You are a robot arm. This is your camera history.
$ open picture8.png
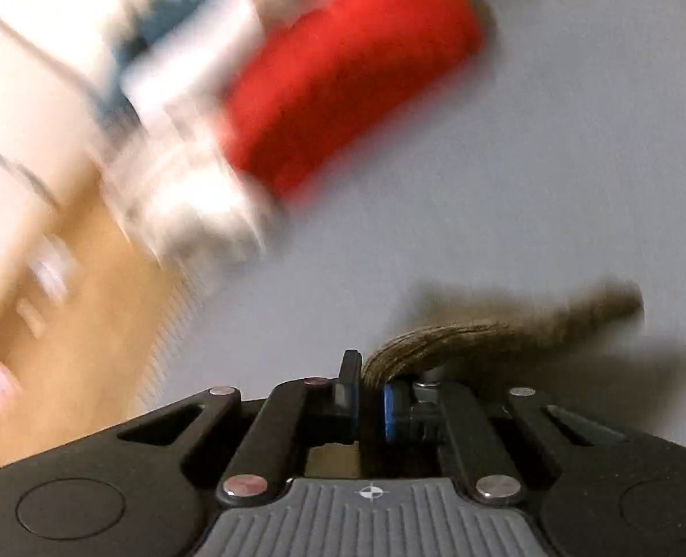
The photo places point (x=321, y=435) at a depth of 3.5 inches.
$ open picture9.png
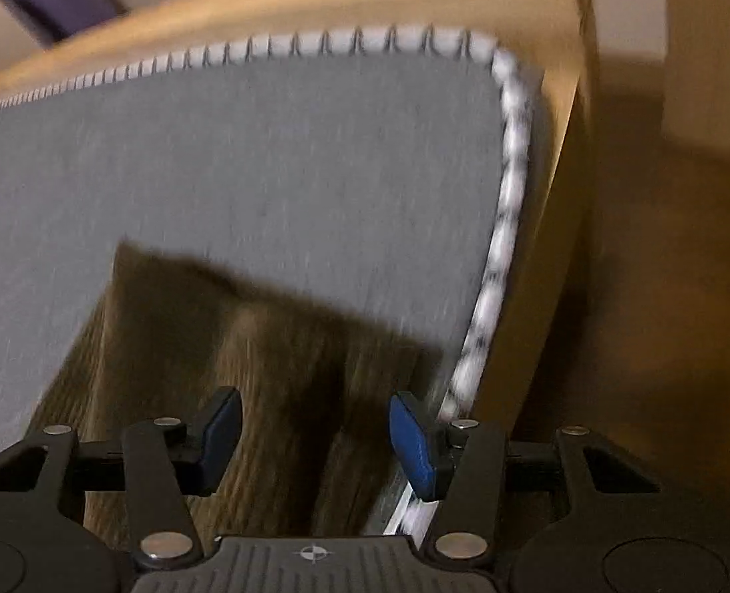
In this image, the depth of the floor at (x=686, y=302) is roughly 21.0 inches.
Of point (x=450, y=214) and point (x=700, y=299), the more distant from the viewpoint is point (x=700, y=299).
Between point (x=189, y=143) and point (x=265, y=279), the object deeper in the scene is point (x=189, y=143).
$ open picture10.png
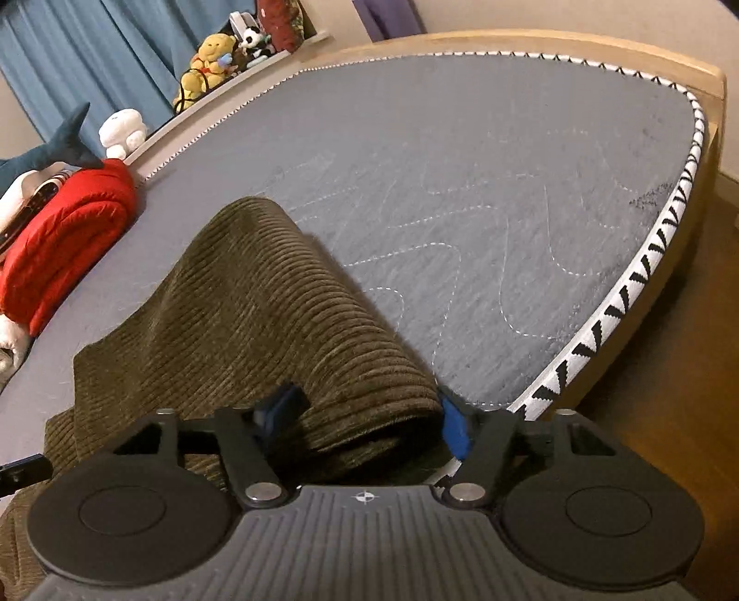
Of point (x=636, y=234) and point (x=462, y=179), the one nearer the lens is point (x=636, y=234).
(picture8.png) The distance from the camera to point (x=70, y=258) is 47.6 inches.
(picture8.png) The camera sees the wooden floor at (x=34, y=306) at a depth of 42.9 inches.
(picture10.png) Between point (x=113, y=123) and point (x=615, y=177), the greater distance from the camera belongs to point (x=113, y=123).
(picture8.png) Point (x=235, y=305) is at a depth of 33.8 inches.
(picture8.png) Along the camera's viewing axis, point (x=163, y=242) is 46.9 inches out.
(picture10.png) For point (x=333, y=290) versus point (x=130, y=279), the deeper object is point (x=130, y=279).
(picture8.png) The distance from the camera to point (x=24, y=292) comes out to 42.4 inches.
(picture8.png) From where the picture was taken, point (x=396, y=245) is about 19.2 inches away.
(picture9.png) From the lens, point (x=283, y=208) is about 11.8 inches away.
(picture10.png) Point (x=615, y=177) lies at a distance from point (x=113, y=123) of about 66.9 inches.
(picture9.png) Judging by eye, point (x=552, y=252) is 11.3 inches from the camera.
